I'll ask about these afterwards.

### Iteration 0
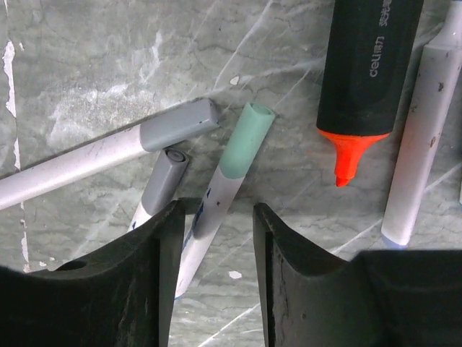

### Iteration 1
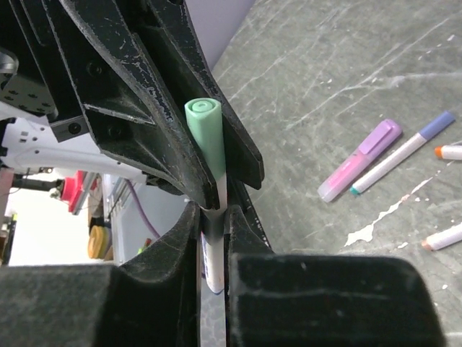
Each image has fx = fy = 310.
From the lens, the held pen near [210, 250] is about 14.1cm away.
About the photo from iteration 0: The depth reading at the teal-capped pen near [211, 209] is 14.2cm.
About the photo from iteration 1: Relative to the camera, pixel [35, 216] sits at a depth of 288.5cm.
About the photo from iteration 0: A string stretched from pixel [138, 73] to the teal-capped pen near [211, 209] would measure 6.5cm.
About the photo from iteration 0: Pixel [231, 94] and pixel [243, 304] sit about 13.3cm from each other.
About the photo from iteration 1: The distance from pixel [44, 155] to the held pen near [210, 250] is 37.7cm.
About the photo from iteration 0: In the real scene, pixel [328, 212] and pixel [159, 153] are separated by 8.3cm, point to point.
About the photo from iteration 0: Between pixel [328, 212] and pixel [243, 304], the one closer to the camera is pixel [328, 212].
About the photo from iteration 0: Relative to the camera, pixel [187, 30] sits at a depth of 10.9cm.
